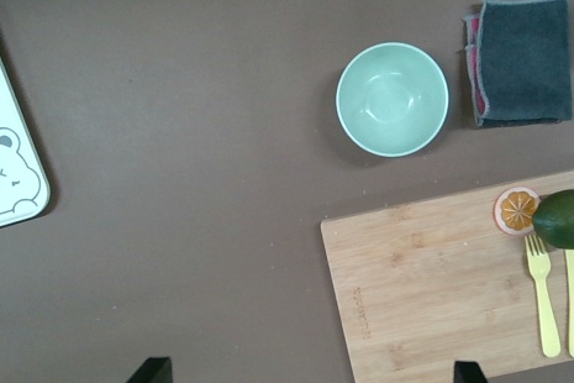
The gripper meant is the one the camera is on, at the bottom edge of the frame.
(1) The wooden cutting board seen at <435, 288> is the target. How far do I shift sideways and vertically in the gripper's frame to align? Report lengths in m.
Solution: Move 0.120 m to the right and 0.097 m down.
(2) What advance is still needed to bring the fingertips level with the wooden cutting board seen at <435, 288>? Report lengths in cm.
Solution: Approximately 40.8 cm.
